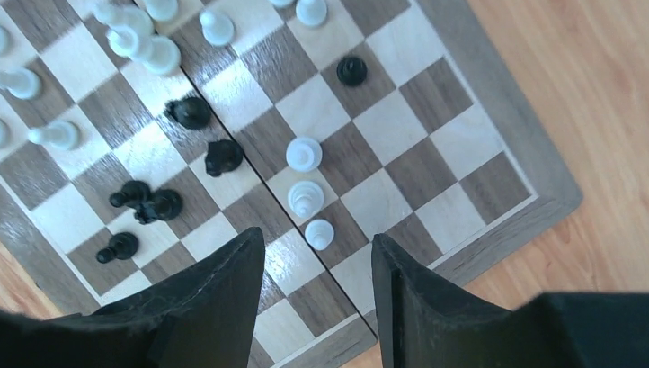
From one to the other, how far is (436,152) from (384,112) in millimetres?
36

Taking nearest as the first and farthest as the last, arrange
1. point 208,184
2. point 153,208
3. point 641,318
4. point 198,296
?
point 641,318 < point 198,296 < point 153,208 < point 208,184

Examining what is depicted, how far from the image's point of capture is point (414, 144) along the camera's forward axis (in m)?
0.211

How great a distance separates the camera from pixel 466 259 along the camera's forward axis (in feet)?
0.716

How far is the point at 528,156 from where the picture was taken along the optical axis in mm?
211

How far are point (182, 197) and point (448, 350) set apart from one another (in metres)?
0.190

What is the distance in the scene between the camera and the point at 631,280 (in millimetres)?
245

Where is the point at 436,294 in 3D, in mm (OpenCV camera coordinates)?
(24, 23, 80)

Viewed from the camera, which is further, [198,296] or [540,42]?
[540,42]

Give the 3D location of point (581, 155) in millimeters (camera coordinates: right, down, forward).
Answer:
(160, -18, 235)

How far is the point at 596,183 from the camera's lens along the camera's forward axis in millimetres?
237

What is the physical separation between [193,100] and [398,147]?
111 millimetres

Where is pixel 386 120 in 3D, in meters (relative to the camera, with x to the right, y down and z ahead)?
(0.033, -0.034, 0.209)

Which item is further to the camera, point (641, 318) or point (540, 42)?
point (540, 42)

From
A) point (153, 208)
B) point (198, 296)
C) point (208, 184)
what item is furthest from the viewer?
point (208, 184)

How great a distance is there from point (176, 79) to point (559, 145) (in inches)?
8.97

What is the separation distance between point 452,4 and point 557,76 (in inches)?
3.30

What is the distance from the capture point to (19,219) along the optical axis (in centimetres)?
21.8

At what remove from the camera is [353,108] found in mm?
209

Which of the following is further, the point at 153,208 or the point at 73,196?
the point at 73,196

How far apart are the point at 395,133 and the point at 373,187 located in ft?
0.104

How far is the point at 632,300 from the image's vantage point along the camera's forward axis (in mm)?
33

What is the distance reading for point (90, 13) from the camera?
20.3 cm
